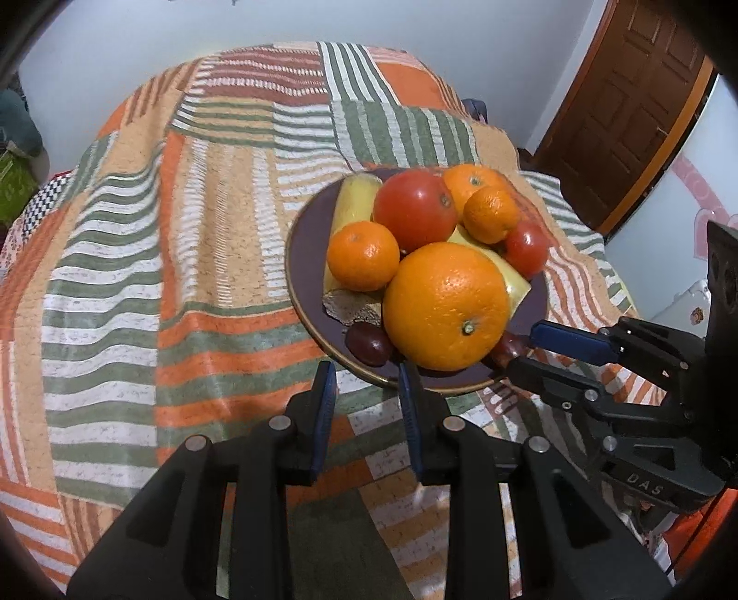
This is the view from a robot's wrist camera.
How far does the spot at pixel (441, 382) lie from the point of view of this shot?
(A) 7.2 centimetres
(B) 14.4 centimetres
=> (B)
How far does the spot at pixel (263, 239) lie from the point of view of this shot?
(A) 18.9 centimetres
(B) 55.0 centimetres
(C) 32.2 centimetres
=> (A)
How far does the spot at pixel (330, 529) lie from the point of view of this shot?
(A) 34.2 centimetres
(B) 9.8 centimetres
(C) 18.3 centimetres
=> (B)
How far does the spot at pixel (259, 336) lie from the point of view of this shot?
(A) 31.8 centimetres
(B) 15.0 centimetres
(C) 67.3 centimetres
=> (B)
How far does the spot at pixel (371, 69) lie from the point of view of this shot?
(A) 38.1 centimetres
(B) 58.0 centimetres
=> (A)
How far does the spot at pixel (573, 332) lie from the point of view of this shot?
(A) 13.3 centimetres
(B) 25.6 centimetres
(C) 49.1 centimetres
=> (A)
